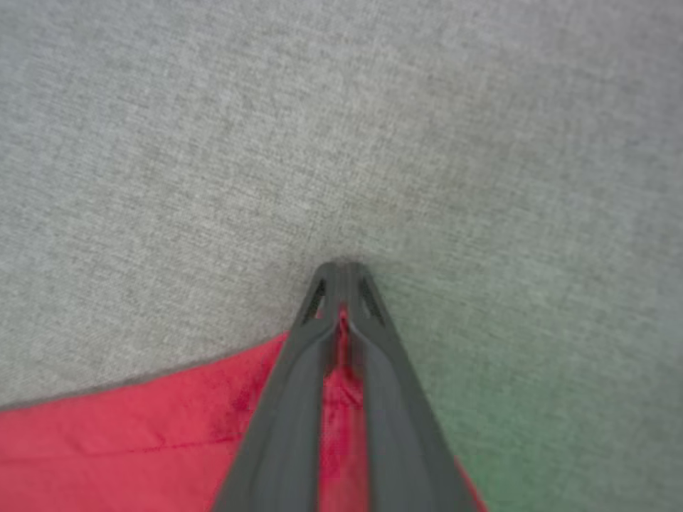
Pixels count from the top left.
Give me the range from the camera to the garment seen at (x=168, y=441). In inches, please. Answer in JSON.
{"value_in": 3.8}

is pixel (x=541, y=166) closer than 2 in to the camera
Answer in JSON.
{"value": false}

What depth does the camera see pixel (x=226, y=393) at, in inches? Answer in JSON.
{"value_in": 3.8}

